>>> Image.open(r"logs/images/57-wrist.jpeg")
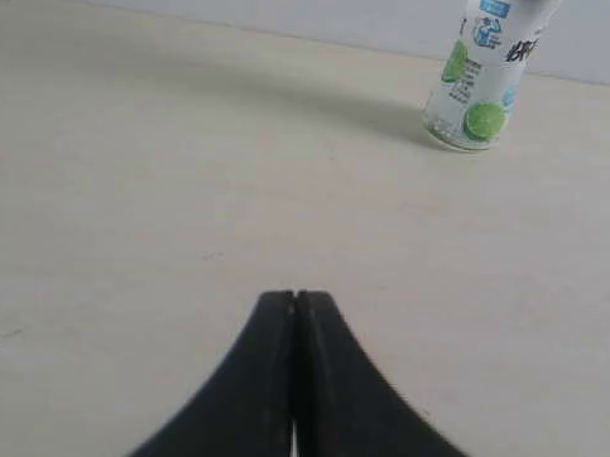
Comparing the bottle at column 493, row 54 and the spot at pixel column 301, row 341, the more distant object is the bottle at column 493, row 54.
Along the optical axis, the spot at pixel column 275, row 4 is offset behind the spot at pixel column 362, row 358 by 0.539 meters.
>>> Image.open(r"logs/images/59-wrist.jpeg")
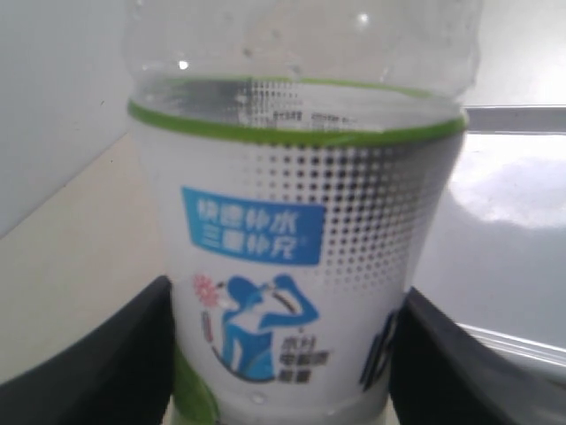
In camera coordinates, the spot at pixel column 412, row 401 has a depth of 0.098 meters.
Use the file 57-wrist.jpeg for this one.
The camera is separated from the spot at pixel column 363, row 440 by 0.074 meters.
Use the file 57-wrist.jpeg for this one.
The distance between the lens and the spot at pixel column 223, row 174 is 0.447 meters.
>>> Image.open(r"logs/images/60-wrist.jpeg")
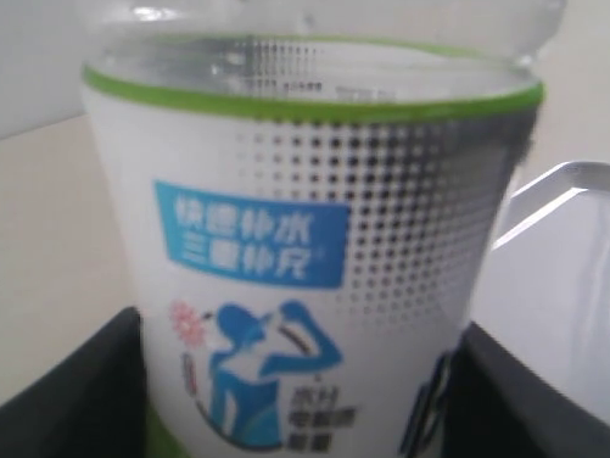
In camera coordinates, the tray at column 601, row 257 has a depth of 0.291 meters.
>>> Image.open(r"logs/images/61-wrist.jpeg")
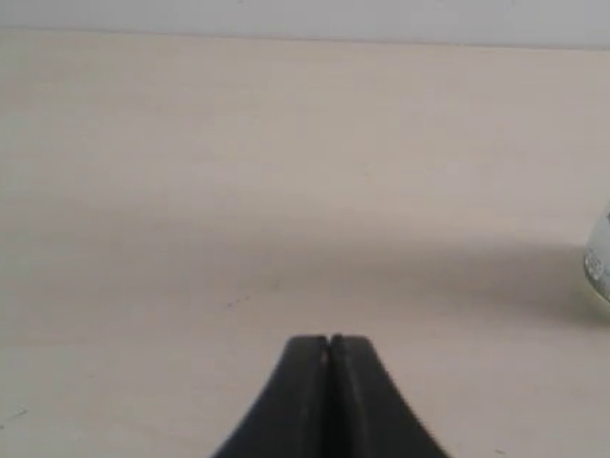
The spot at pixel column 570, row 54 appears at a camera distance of 0.664 meters.
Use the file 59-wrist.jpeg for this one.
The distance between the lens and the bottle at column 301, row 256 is 0.072 meters.
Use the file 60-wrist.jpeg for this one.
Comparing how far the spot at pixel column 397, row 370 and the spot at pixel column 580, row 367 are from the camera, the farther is the spot at pixel column 580, row 367.
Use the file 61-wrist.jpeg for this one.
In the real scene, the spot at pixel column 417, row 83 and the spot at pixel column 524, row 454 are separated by 0.363 meters, point to point.
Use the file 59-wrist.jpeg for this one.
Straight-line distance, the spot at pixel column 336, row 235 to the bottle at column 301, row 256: 0.007 meters.
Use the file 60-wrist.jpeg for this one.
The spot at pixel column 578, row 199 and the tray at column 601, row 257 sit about 0.053 meters from each other.
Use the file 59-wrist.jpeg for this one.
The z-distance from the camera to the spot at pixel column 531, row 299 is 0.200 meters.
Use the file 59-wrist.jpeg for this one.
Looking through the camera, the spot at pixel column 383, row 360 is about 0.097 meters away.
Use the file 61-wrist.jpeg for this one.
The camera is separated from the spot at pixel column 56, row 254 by 0.408 meters.
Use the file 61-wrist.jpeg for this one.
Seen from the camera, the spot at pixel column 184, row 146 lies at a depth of 0.506 meters.
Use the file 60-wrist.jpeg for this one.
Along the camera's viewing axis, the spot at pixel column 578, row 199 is 0.334 meters out.
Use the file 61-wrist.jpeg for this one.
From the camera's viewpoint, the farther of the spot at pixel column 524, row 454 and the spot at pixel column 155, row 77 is the spot at pixel column 155, row 77.
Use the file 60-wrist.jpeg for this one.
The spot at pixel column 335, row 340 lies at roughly 0.077 meters from the camera.
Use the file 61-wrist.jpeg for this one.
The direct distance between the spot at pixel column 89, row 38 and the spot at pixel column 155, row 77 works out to 0.100 meters.
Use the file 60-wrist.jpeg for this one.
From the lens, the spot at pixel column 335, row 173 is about 0.066 meters away.
